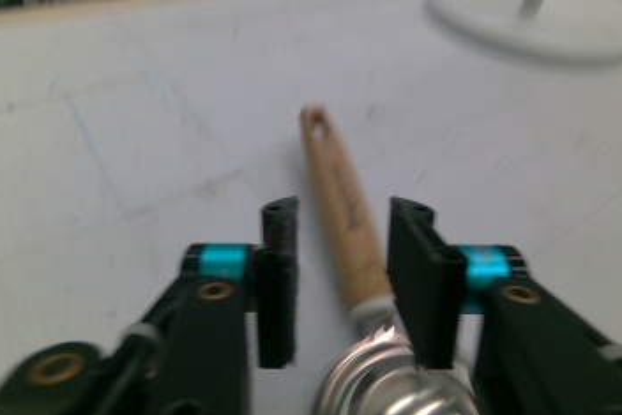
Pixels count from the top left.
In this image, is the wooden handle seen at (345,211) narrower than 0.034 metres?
yep
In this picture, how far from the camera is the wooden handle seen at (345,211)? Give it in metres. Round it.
0.17
